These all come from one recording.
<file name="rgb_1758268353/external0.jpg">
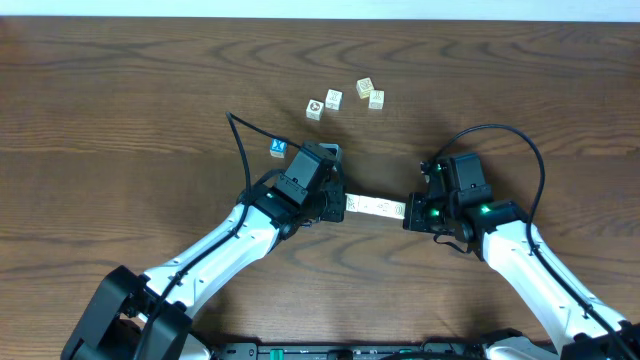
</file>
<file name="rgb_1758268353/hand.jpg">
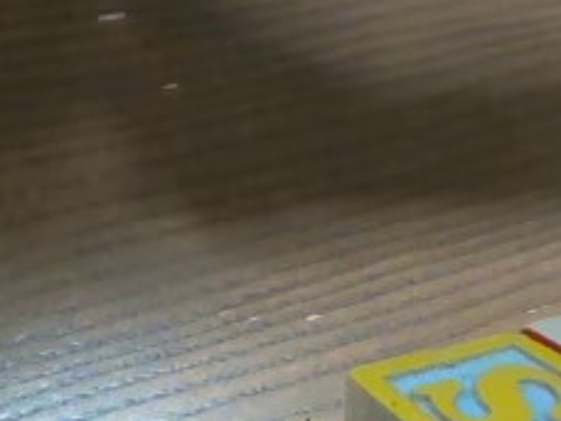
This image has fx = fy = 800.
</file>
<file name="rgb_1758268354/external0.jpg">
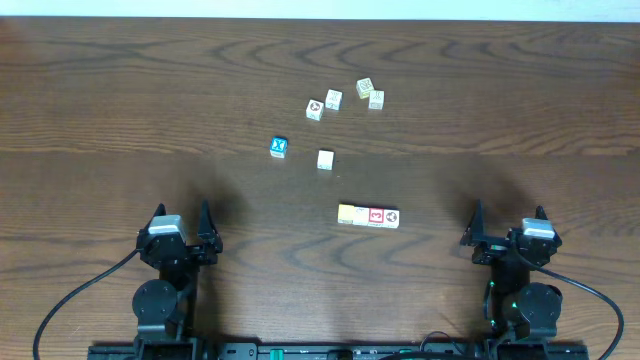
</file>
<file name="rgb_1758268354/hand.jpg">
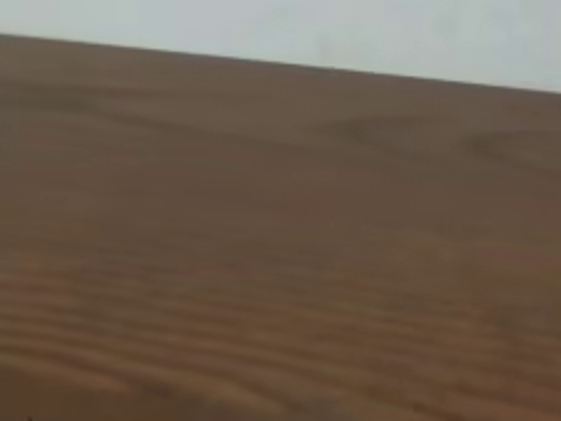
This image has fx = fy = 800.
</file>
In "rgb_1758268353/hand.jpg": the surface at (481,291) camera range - 0.194 metres.
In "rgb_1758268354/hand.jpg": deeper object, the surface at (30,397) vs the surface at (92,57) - The surface at (92,57).
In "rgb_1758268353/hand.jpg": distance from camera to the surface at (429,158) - 0.188 metres.
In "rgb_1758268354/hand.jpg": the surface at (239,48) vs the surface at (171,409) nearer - The surface at (171,409).
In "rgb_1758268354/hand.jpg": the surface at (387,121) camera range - 0.540 metres.
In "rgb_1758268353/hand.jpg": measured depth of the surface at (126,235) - 0.164 metres.
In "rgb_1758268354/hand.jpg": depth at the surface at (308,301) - 0.380 metres.
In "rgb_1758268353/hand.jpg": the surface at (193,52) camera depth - 0.168 metres.
